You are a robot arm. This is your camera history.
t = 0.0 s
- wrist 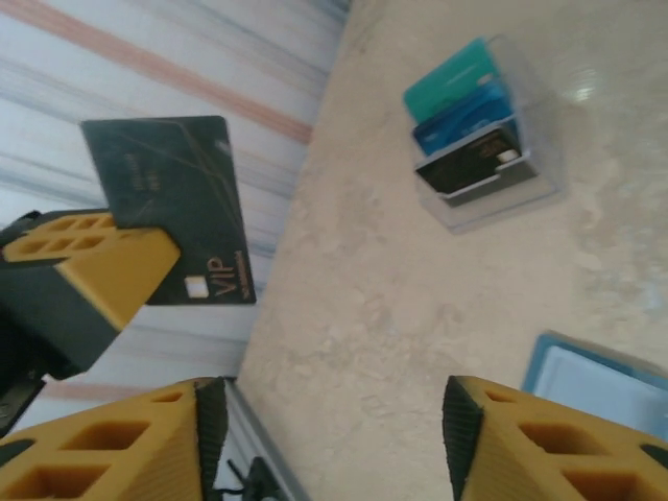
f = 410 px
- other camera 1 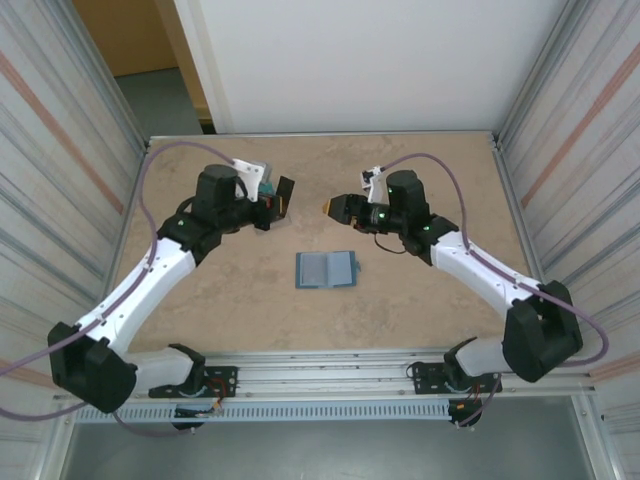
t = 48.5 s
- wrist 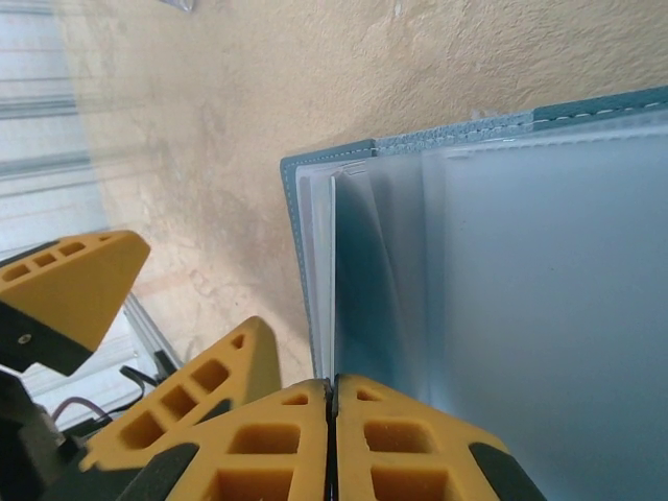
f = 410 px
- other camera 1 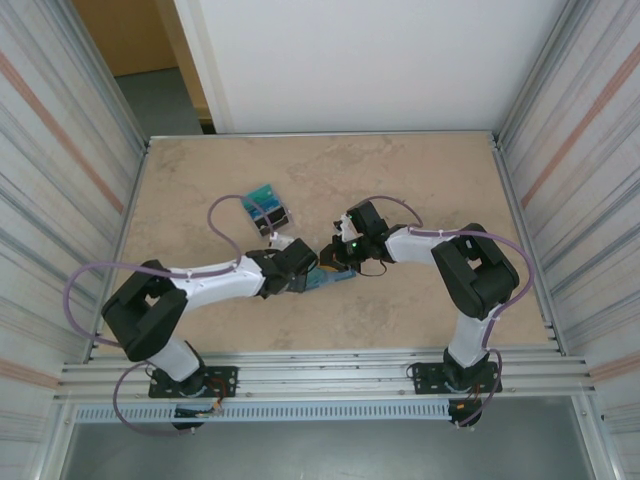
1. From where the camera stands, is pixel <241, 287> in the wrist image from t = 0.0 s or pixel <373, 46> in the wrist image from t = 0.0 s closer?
pixel <241, 287> in the wrist image from t = 0.0 s
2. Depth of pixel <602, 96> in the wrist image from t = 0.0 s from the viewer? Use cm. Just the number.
29
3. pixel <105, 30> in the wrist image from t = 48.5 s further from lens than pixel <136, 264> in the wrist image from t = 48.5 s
yep
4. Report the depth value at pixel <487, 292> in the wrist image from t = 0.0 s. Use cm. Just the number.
33
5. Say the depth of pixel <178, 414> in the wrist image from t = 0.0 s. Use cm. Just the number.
7
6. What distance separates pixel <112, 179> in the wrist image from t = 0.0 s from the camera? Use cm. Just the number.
16
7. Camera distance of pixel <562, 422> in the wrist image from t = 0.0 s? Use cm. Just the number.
7
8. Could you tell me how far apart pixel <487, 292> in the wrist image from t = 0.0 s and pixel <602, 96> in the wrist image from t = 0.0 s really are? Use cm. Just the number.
17
